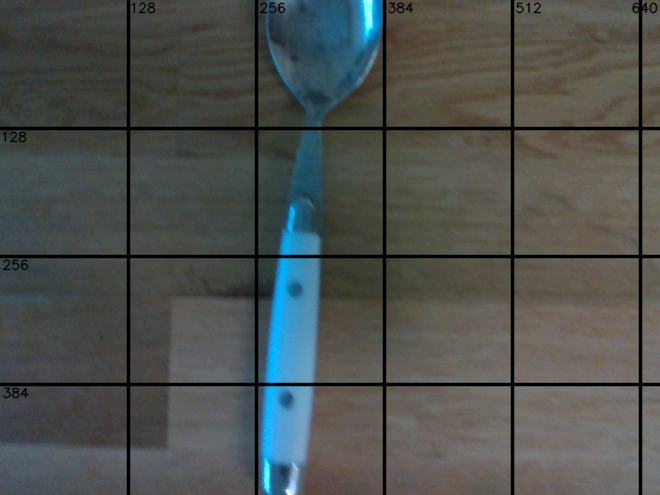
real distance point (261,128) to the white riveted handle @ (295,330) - 0.08 m
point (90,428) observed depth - 0.23 m
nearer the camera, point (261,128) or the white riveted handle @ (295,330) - the white riveted handle @ (295,330)
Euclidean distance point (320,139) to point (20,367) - 0.14 m
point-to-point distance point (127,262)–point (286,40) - 0.10 m
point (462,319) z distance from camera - 0.22 m
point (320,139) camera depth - 0.23 m
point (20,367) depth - 0.23 m
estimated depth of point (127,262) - 0.23 m
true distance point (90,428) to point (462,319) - 0.14 m
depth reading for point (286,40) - 0.23 m
